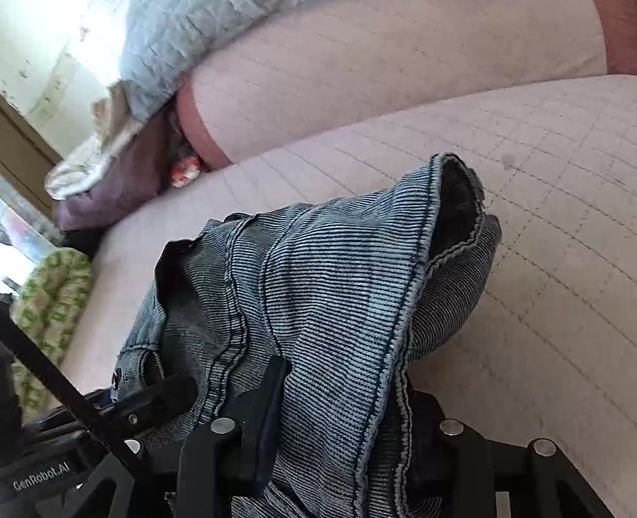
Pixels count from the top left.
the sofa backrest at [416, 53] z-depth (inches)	12.7
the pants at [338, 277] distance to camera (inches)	3.9
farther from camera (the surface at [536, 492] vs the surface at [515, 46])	surface at [515, 46]
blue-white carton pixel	not in frame
